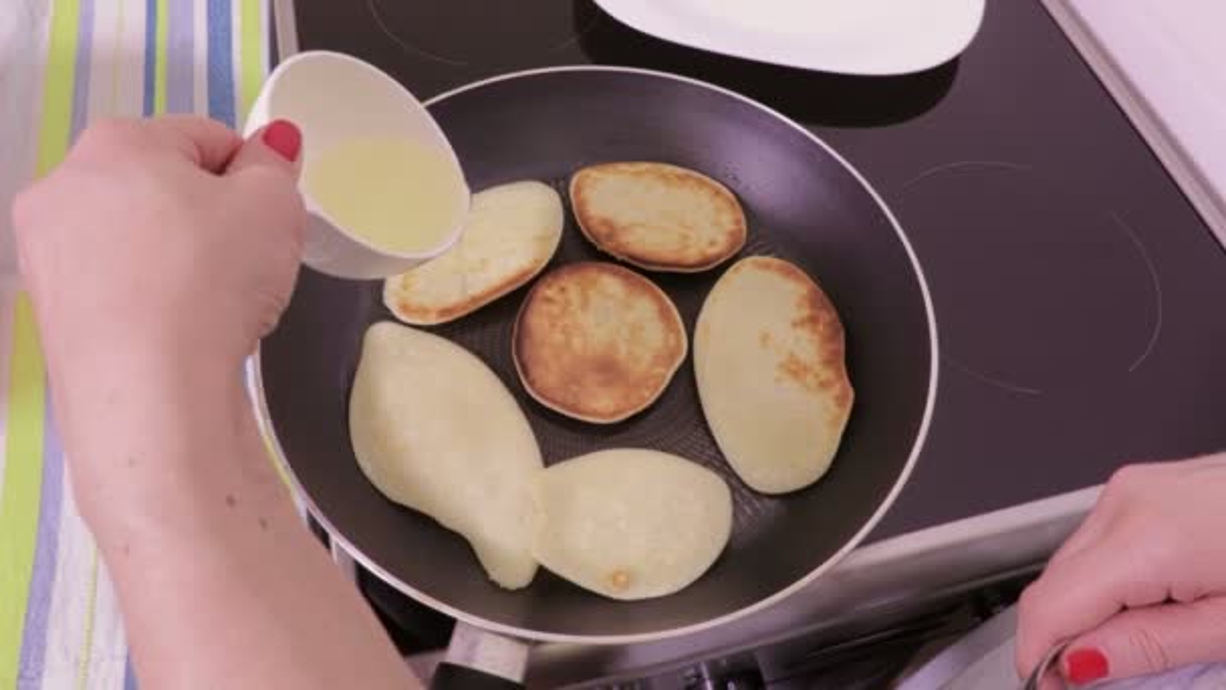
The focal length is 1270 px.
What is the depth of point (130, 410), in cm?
34.6
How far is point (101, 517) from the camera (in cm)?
34.6
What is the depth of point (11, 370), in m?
0.526
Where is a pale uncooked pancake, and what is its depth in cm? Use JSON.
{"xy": [446, 444], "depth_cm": 48.5}
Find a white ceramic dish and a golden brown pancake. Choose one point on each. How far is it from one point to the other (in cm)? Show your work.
White ceramic dish: at (335, 120), depth ≈ 48.2 cm
Golden brown pancake: at (773, 374), depth ≈ 51.7 cm
Difference across the image ≈ 19.7 cm
Depth difference = 51.7 − 48.2 = 3.5 cm
Total distance = √(difference across the image² + depth difference²) = √(19.7² + 3.5²) = 20.0 cm
